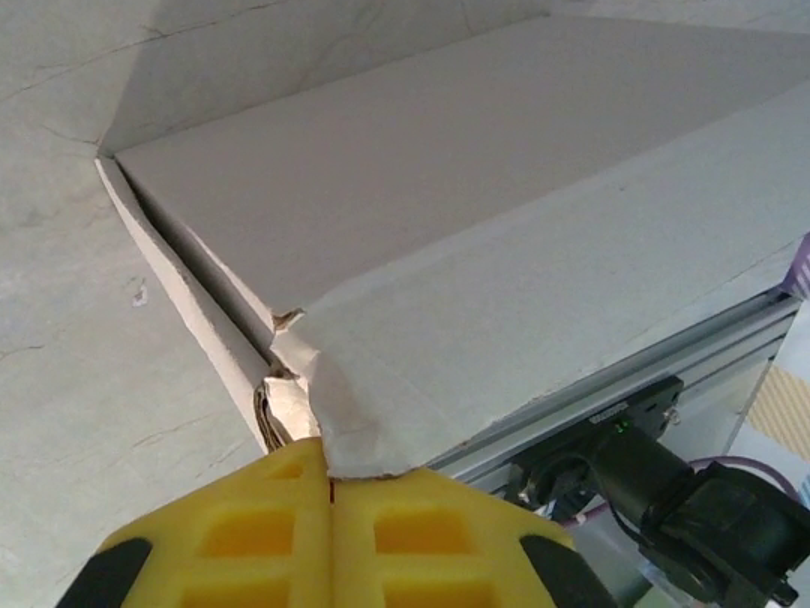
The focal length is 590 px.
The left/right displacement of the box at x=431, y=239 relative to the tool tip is 0.7 in right.
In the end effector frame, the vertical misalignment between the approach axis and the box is 1.2 in up.
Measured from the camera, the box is 4.0 in away.
